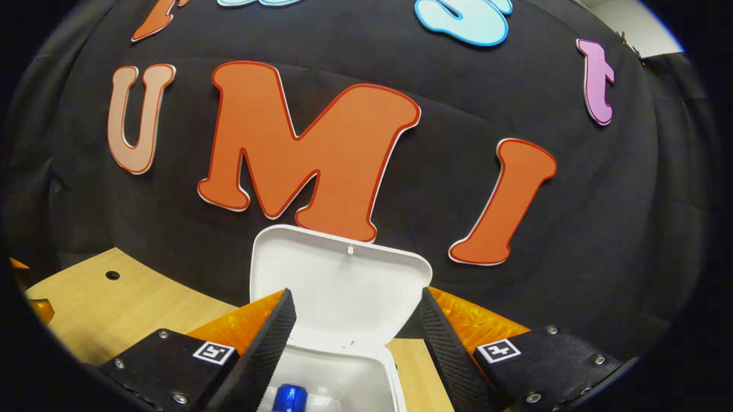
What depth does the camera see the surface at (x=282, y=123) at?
The camera is 327 mm from the surface at (x=282, y=123).
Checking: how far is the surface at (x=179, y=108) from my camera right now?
Its depth is about 312 mm.
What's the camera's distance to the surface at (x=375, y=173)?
Maybe 363 mm.
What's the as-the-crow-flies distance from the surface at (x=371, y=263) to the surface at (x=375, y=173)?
182 mm or so.
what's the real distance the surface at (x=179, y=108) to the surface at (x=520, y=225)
Somewhere around 692 mm.
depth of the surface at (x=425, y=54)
It's about 299 mm away.
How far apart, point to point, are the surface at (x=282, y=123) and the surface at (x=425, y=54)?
approx 250 mm
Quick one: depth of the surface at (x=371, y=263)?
223 mm from the camera.
